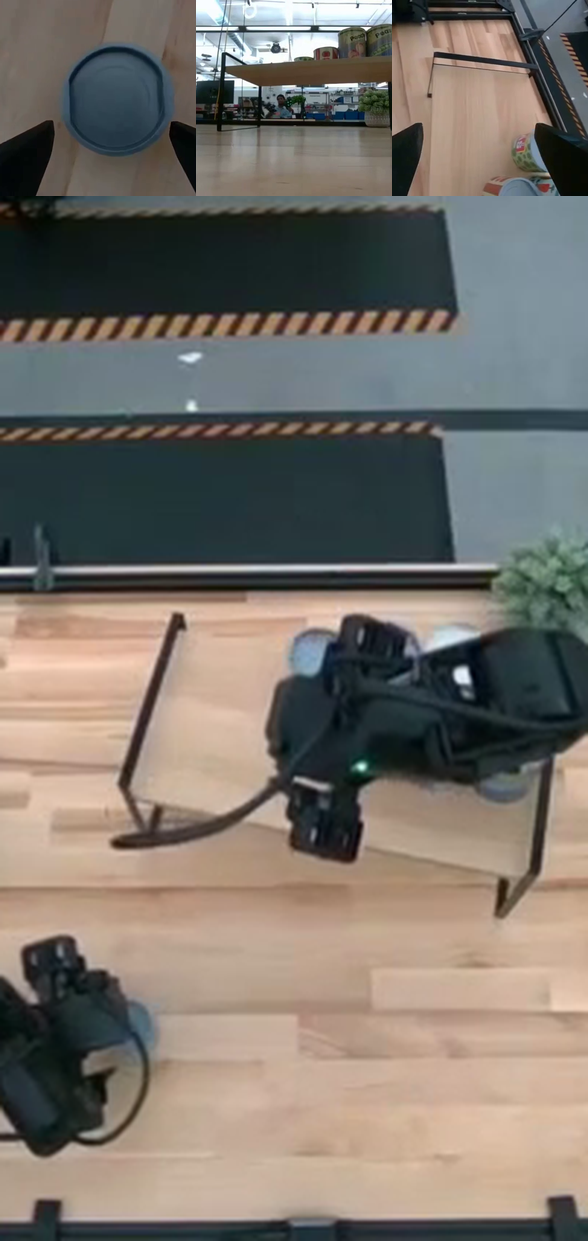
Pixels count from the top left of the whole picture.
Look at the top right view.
### Say whether the shelf board seen at (477, 125) is less than 10 centimeters from the pincer tips.
no

